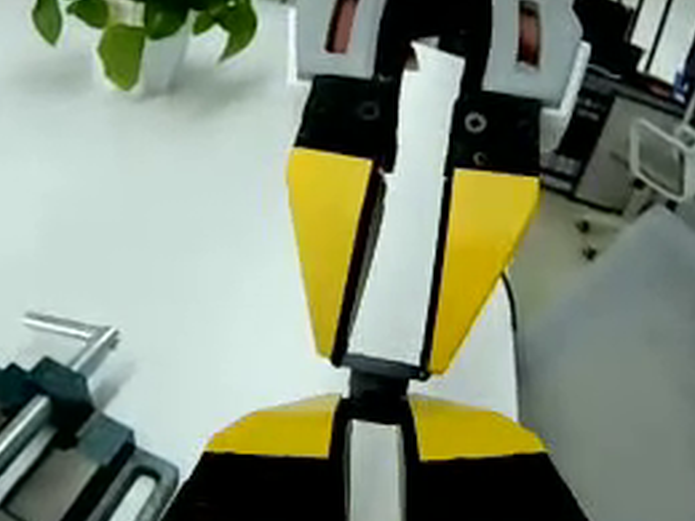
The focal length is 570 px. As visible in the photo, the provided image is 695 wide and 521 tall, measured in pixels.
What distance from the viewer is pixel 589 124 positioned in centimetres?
278.3

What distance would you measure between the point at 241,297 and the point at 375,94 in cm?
30.9

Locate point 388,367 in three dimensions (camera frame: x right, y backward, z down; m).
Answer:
(0.009, -0.125, 0.024)

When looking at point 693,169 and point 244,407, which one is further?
point 693,169

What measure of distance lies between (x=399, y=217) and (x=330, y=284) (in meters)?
0.486

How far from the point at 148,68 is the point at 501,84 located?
0.673 meters

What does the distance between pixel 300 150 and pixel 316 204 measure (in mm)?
15

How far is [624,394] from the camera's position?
333 millimetres

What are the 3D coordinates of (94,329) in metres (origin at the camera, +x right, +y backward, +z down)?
(-0.144, -0.301, 0.045)

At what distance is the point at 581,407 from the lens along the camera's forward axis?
0.356 meters

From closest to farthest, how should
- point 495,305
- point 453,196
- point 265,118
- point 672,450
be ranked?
point 453,196
point 672,450
point 495,305
point 265,118

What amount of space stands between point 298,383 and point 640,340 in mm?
230

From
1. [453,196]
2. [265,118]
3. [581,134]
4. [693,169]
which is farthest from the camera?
[581,134]

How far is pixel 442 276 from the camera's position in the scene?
0.123 metres

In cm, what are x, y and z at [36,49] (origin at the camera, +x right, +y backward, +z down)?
(-50.6, -76.0, -31.5)

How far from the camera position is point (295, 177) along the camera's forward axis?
13.3 cm

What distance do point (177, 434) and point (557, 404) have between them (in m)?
0.254

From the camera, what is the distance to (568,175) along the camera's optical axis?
116.35 inches

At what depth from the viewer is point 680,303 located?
1.097 feet

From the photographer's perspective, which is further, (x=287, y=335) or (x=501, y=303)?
(x=501, y=303)

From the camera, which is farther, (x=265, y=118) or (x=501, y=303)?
(x=265, y=118)

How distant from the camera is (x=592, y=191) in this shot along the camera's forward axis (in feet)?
9.540

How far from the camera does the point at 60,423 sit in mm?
249
